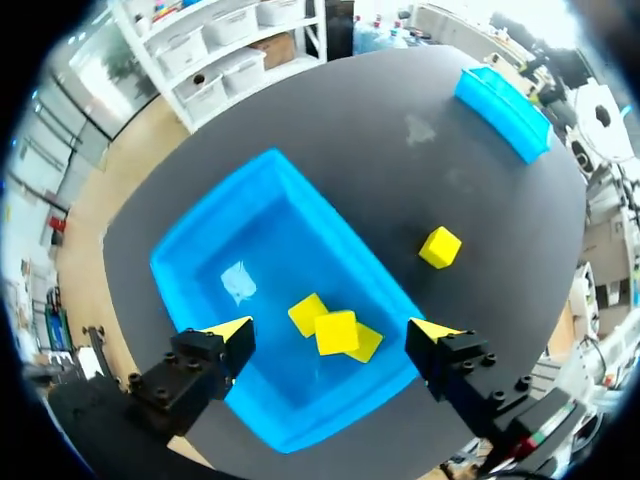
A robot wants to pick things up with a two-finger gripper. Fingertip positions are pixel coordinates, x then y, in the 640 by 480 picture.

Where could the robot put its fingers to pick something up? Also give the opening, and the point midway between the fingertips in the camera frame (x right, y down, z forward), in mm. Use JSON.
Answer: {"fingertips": [[418, 236], [453, 263]], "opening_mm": 53, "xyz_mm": [120, 6, 214]}

